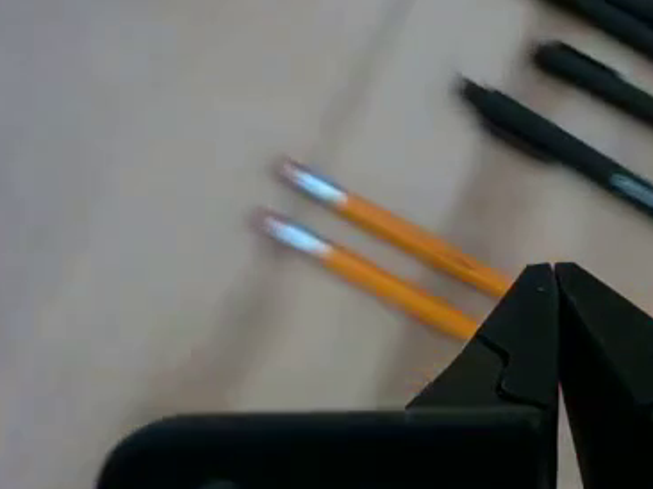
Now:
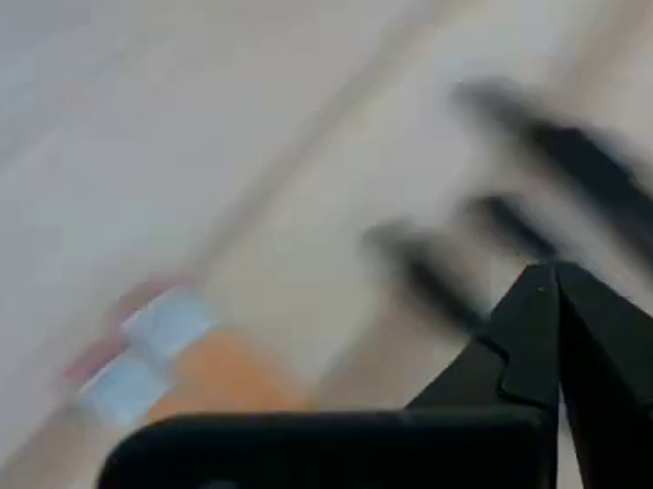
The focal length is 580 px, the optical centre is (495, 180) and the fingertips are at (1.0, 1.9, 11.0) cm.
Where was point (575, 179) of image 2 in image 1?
[597, 27]
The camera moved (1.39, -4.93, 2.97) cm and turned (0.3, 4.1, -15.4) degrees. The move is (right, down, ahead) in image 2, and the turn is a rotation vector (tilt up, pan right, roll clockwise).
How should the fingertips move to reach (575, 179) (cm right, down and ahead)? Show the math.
In image 1: (597, 27)
Lens distortion: small
Without the rotation = (597, 27) rotated by (-0.3, -4.1, 15.4) degrees = (591, 59)
Disparity in y = 59 - 179 = -120 px
Pixels from centre = 59 - 180 = -121 px
Depth = (focal length · move down - pixels from centre · move ahead) / disparity = (580 · (-4.93) - (-121) · 2.97) / (-120) = (-2859.4 - (-359.37)) / (-120) = -2500.03 / (-120) = 20.8 cm
Right of the camera = (x - centre x) · depth / focal length = (575 - 495) · 20.8 / 580 = 2.9 cm
Down from the camera = (y - centre y) · depth / focal length = (179 - 180) · 20.8 / 580 = 0.0 cm
Offset = (right, down, depth) - fingertips = (2.9, 0.0, 20.8) - (1.0, 1.9, 11.0) = (1.9, -1.9, 9.8) cm
Between the fingers? no
